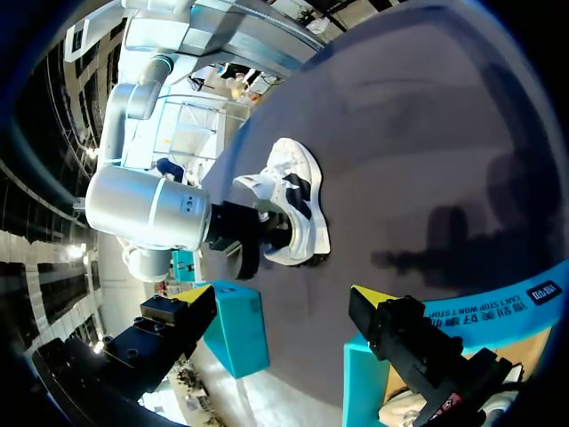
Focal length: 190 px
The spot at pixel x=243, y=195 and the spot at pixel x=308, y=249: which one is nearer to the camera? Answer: spot at pixel x=308, y=249
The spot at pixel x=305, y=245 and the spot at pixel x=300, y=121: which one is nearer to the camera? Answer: spot at pixel x=305, y=245
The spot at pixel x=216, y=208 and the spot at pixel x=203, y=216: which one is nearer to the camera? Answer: spot at pixel x=203, y=216
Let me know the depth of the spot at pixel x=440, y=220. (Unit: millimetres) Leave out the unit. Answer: 202
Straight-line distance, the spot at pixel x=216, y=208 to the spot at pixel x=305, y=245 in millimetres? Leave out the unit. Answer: 172
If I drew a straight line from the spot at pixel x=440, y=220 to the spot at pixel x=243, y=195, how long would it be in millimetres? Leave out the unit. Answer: 600
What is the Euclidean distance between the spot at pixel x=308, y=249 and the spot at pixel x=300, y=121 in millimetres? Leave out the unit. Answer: 322
